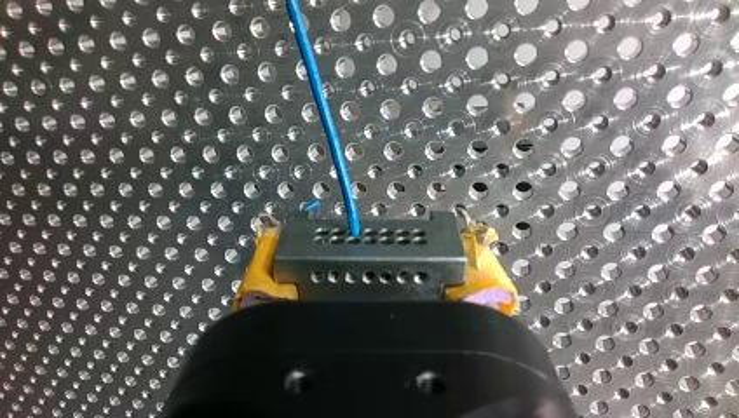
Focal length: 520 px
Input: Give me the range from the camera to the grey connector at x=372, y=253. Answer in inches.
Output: It's about 4.7 in away.
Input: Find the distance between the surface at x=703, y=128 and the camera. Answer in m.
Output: The camera is 0.217 m from the surface at x=703, y=128.
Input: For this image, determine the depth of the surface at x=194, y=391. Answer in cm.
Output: Its depth is about 7.4 cm.
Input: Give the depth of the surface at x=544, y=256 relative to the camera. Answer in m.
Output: Its depth is about 0.257 m.
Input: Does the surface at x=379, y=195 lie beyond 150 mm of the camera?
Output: Yep.
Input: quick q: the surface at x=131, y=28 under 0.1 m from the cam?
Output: Nope.
